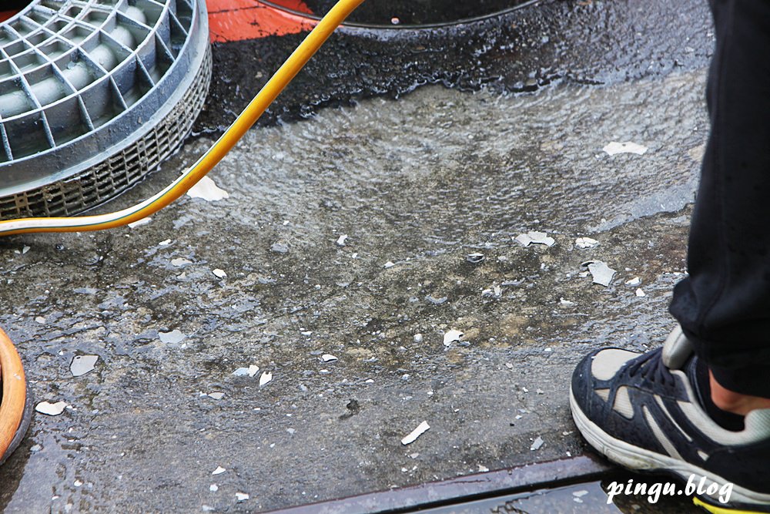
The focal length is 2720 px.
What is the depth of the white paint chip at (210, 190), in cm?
320.8
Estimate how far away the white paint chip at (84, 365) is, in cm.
294.6
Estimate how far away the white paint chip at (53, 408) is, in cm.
289.3
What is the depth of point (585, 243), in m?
3.10
